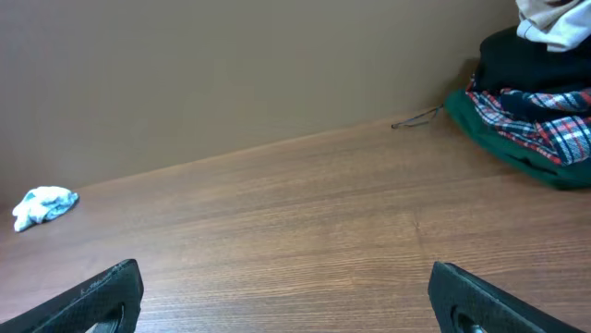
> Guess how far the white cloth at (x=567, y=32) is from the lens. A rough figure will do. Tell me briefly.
Around 299 mm.
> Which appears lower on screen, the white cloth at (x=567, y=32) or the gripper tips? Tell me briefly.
In the photo, the gripper tips appear lower than the white cloth at (x=567, y=32).
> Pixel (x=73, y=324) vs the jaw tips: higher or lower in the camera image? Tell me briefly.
In the camera image, pixel (x=73, y=324) appears lower than the jaw tips.
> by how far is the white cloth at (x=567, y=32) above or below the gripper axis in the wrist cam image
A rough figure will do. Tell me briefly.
Jog 68 mm up.
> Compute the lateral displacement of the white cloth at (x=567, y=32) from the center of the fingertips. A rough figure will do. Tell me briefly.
About 274 mm right.
